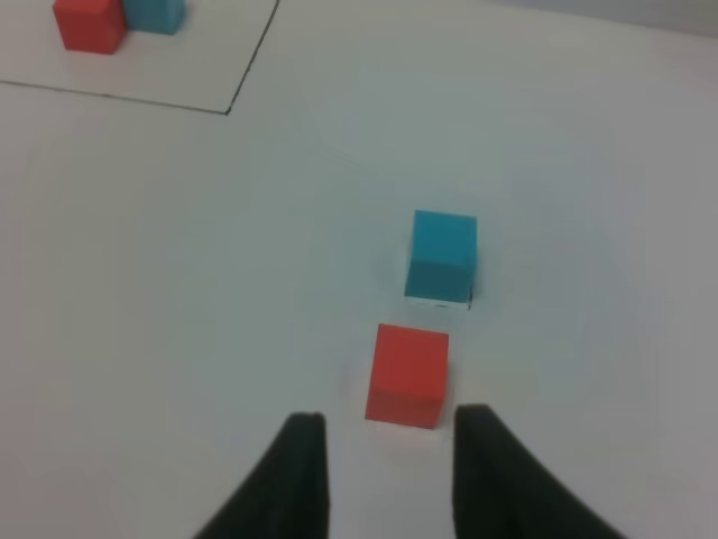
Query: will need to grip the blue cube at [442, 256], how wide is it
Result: roughly 3.9 centimeters
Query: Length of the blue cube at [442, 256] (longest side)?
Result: I'd say 5.5 centimeters.
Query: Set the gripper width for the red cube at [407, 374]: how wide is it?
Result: That'd be about 3.9 centimeters.
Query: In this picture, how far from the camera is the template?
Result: I'd say 52.6 centimeters.
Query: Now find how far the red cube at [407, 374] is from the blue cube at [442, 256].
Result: It comes to 8.6 centimeters.
